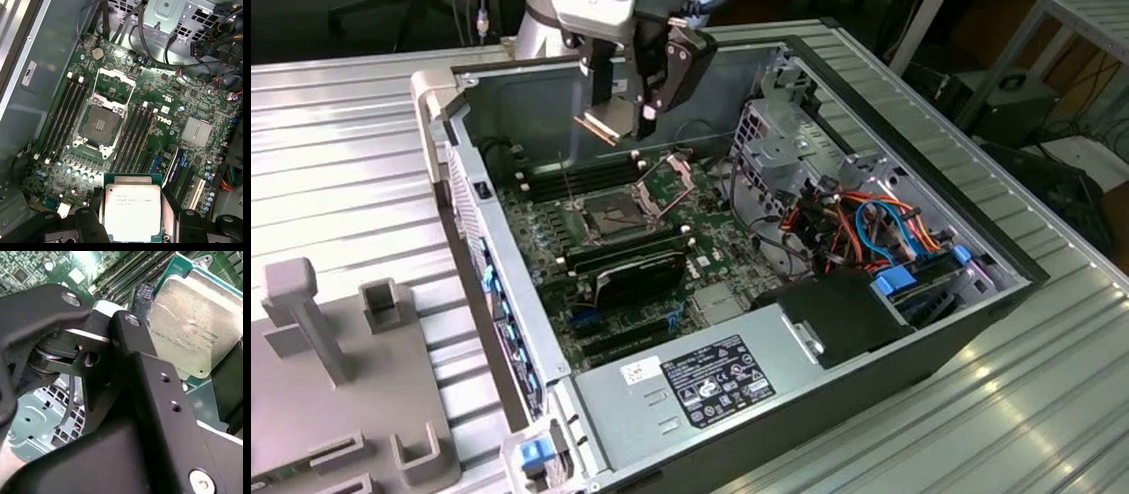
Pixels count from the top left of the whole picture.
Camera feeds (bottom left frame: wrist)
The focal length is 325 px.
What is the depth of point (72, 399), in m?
0.354
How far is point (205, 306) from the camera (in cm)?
13.8
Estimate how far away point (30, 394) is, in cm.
32.4
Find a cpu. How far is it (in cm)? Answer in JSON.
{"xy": [196, 327], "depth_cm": 14.5}
